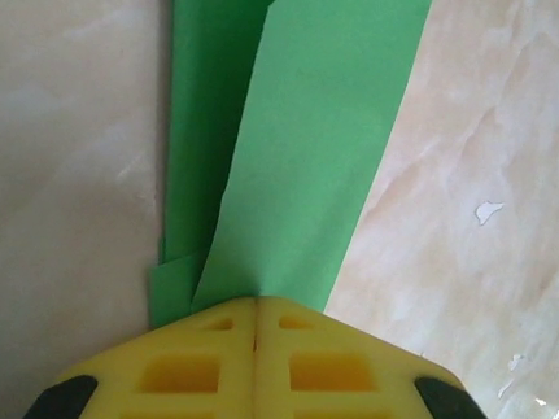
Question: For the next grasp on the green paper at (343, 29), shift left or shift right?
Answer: right

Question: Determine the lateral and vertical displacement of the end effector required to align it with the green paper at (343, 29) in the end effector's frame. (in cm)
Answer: right 1.6, then up 4.9

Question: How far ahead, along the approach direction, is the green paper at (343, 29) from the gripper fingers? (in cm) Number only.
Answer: 2.1

